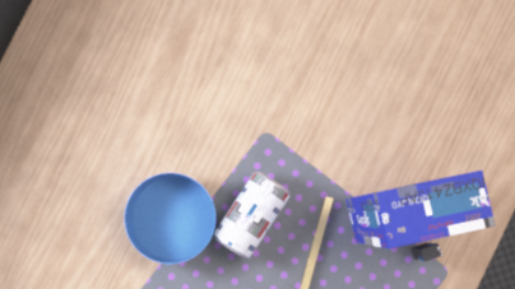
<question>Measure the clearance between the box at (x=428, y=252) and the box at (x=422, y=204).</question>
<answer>2.3cm</answer>
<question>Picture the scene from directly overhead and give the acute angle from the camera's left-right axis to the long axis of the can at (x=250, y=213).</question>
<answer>57°</answer>
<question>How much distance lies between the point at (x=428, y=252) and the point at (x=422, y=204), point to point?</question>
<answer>18.3cm</answer>
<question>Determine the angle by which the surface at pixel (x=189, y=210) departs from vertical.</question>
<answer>90°</answer>
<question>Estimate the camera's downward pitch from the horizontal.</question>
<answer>83°</answer>
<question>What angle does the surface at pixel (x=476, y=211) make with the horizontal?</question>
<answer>0°</answer>
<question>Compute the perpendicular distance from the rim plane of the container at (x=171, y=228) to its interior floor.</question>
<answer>6.0cm</answer>
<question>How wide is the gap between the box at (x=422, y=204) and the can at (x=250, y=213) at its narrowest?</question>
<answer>9.1cm</answer>
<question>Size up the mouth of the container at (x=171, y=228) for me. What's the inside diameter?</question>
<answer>13.4cm</answer>
